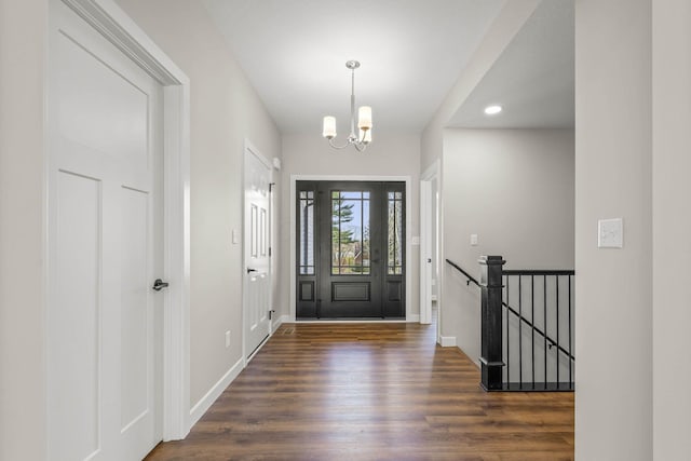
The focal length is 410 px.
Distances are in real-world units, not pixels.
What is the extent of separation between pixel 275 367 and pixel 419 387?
1254 millimetres

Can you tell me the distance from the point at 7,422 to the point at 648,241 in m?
1.89

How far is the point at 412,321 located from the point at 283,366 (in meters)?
2.55

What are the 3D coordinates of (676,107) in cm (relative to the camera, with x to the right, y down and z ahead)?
(88, -33, 109)

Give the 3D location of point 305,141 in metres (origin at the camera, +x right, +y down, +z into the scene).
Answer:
(-0.56, -1.23, 5.68)

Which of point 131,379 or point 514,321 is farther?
point 514,321

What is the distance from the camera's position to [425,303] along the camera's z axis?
5555 millimetres

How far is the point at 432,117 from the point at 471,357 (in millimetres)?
2779

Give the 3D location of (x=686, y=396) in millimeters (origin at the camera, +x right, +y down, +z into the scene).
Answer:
(880, 429, 1059)

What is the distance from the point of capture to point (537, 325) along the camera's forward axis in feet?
14.3

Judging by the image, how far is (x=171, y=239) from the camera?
2.19 metres

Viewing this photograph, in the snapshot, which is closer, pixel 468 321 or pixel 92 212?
pixel 92 212

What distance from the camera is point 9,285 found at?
0.95 metres

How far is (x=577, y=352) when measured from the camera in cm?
180

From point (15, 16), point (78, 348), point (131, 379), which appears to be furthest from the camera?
point (131, 379)

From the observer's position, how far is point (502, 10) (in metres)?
2.66

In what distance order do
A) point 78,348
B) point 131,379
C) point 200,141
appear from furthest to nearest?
point 200,141 → point 131,379 → point 78,348

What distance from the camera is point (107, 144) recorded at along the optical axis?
1.69 meters

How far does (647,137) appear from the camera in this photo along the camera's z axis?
1388 millimetres

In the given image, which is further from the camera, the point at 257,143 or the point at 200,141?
the point at 257,143

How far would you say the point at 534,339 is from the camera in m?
4.36

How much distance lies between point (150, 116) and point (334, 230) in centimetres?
376

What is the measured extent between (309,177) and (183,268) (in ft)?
11.9
